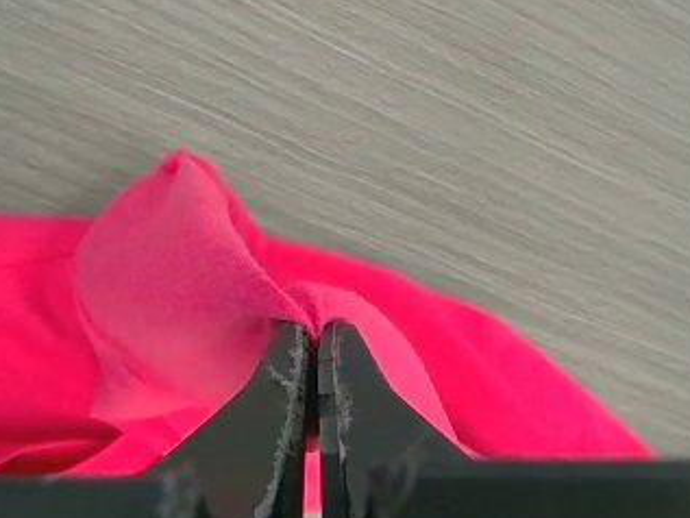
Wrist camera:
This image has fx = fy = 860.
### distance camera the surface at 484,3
It's roughly 51.3 centimeters from the lens.

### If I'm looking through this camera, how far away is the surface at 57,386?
I'd estimate 38.4 centimeters.

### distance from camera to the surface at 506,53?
Roughly 51.4 centimeters.

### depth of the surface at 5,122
I'd say 40.5 centimeters.

